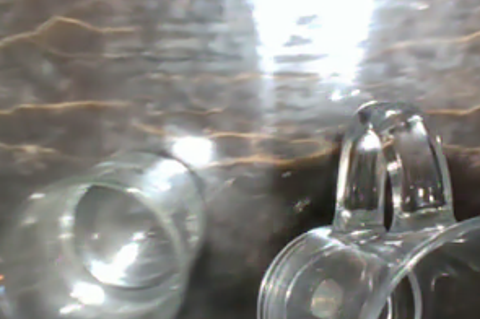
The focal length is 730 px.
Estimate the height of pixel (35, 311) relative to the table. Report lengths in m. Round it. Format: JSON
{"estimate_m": 0.10}
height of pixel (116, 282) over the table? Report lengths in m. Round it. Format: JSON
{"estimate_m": 0.00}
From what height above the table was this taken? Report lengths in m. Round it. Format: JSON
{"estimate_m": 0.41}
